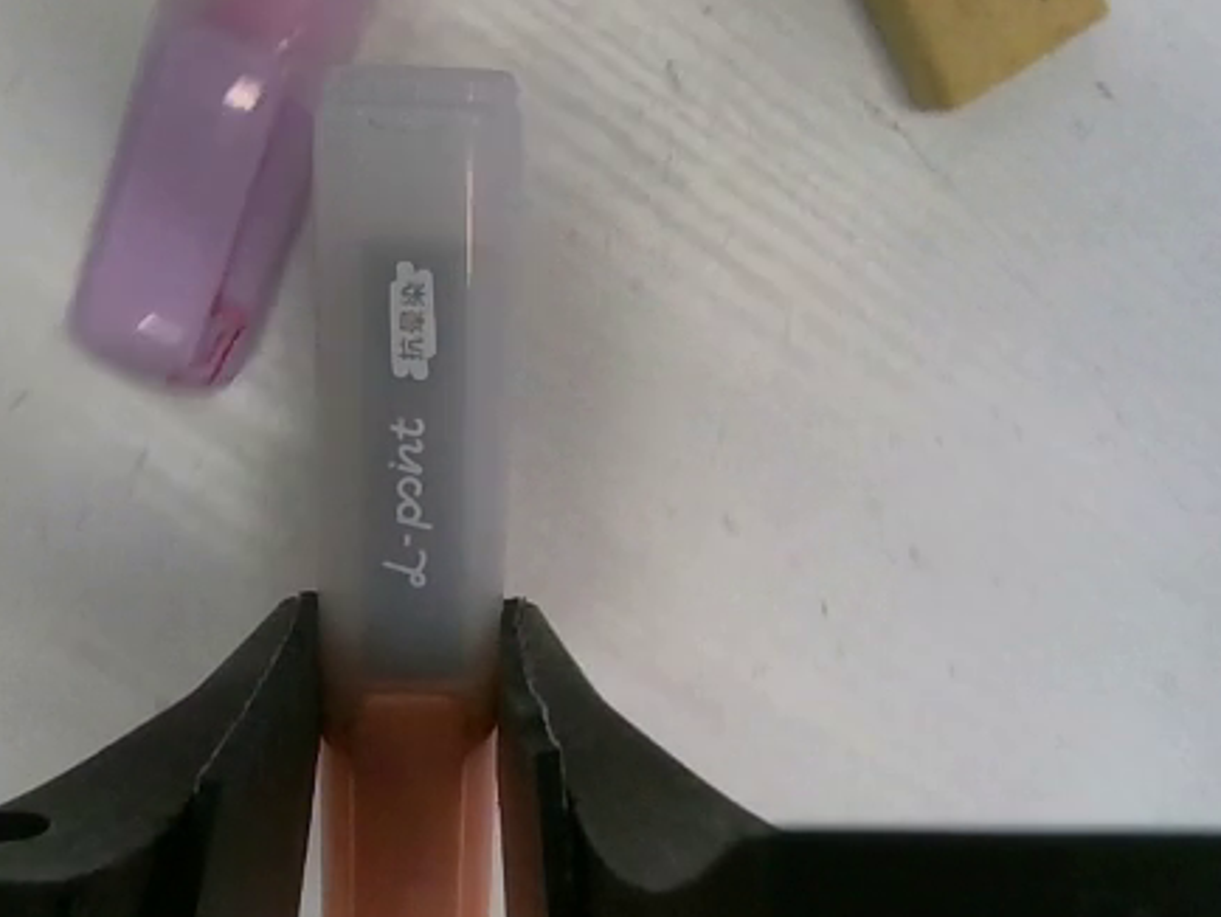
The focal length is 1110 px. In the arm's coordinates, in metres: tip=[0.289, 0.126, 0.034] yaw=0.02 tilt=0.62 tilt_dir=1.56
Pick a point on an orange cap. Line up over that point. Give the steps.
Orange cap: at (406, 769)
Going straight down, the gripper lands at: (412, 625)
Offset right in the image ≈ 0.000 m
Offset up in the image ≈ -0.012 m
Image right, in the arm's axes = (cos(yaw), sin(yaw)) = (cos(0.02), sin(0.02)) = (1.000, 0.020)
Image up, in the arm's axes = (-sin(yaw), cos(yaw)) = (-0.020, 1.000)
Move = offset right × image right + offset up × image up = 0.000 × (1.000, 0.020) + (-0.012) × (-0.020, 1.000) = (0.000, -0.012) m
Goal = tip + move = (0.289, 0.126) + (0.000, -0.012) = (0.289, 0.114) m
Distance to move = √(0.000² + (-0.012)²) = 0.012 m
Lined up already (within 0.02 m)? 0.012 < 0.02, so yes
